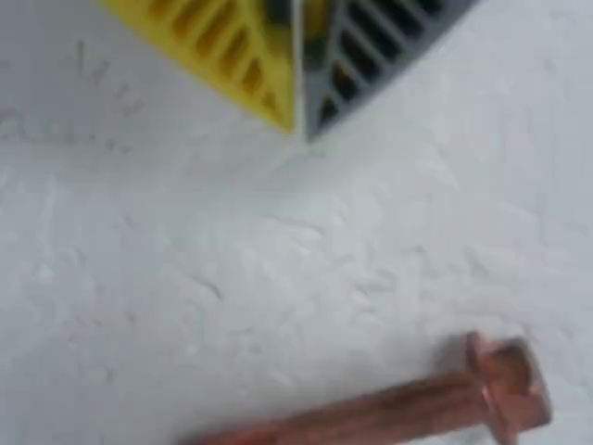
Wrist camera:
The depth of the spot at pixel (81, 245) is 14.8 cm.
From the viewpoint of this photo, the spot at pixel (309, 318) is 14.5 cm away.
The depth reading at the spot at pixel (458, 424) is 13.1 cm.
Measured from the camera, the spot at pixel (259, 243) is 14.6 cm away.
